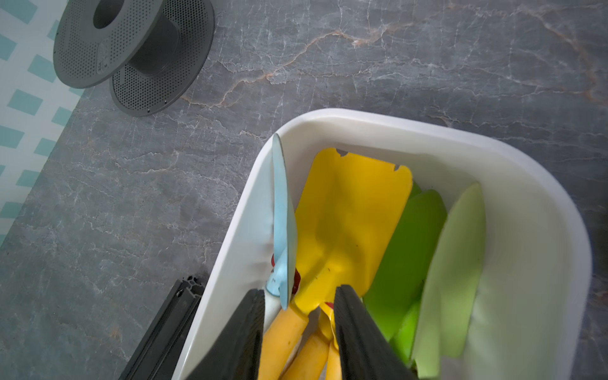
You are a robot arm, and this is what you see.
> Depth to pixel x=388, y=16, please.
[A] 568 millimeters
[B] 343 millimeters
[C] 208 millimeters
[C] 208 millimeters
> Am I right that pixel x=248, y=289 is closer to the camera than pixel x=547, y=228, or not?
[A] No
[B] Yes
[A] No
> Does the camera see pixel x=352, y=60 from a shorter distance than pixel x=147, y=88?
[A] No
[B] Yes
[B] Yes
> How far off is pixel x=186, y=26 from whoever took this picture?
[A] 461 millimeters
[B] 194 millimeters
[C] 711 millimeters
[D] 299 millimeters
[D] 299 millimeters
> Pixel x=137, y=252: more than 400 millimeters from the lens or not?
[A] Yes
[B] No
[B] No
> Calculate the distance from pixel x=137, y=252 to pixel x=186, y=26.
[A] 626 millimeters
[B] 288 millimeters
[B] 288 millimeters
